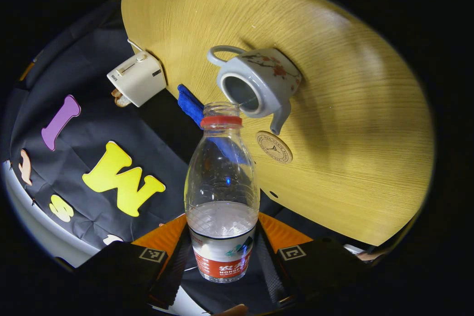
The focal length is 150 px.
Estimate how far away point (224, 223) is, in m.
0.088
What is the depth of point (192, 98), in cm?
41.9
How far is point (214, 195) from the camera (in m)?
0.091
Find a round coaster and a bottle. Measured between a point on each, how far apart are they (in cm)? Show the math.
Round coaster: at (272, 144), depth ≈ 32.6 cm
Bottle: at (221, 189), depth ≈ 9.1 cm
Gap across the image ≈ 12.7 cm
Depth gap = 32.6 - 9.1 = 23.5 cm
Straight-line distance = √(gap across the image² + depth gap²) = √(12.7² + 23.5²) = 26.7 cm
